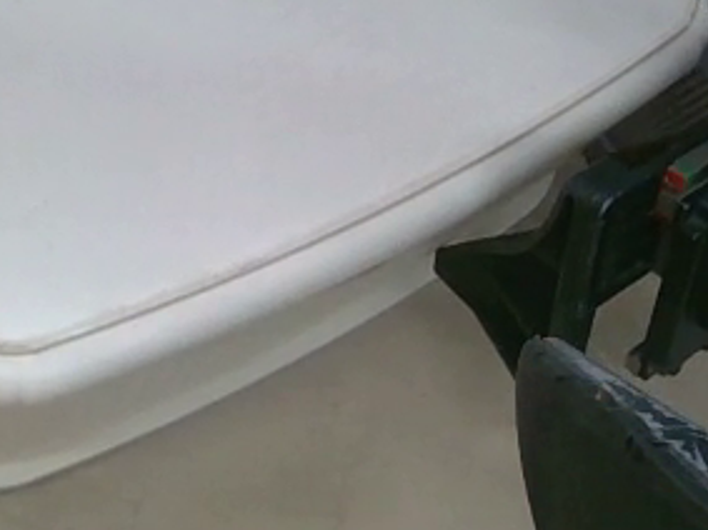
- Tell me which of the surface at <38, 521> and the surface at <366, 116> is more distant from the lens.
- the surface at <38, 521>
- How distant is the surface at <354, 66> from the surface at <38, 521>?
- around 259 millimetres
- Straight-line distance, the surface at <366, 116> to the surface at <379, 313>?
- around 210 millimetres
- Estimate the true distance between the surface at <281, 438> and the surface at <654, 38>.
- around 255 millimetres
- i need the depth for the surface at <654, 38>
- around 411 millimetres
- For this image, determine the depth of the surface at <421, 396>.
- around 558 millimetres
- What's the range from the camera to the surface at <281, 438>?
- around 529 millimetres
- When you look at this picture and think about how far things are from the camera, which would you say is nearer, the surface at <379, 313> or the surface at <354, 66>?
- the surface at <354, 66>
